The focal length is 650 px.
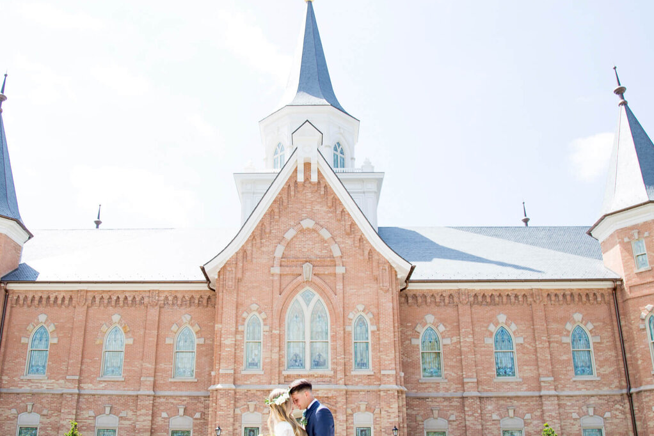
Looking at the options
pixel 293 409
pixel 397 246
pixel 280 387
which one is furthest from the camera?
pixel 397 246

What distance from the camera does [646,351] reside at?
23414 millimetres

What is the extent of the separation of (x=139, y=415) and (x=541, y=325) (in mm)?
15208

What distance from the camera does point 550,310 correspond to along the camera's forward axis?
25081 millimetres

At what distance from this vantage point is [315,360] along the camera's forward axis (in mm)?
22317

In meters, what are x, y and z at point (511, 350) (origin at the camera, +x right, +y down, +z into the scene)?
(6.96, 4.98, 24.68)

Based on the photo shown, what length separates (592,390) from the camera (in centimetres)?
2396

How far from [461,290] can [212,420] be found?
10.4 metres

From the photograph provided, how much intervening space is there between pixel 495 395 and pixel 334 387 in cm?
644

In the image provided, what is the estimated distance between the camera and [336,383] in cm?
2160

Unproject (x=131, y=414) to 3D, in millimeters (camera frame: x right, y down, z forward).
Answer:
(-7090, 7133, 23532)

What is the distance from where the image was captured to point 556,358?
24422 mm

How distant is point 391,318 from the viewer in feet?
73.1

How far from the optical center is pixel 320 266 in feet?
75.2

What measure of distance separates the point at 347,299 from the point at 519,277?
283 inches

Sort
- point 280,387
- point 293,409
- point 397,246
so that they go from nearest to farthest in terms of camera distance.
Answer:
point 293,409
point 280,387
point 397,246

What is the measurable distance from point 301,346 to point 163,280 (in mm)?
6258

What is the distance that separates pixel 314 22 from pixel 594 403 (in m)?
25.2

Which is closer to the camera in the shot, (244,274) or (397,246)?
(244,274)

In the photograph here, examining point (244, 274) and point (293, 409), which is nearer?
point (293, 409)

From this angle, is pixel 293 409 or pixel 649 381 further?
pixel 649 381

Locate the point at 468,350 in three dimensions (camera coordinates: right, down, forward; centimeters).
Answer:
(530, 497, 2447)

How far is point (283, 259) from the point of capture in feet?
75.4
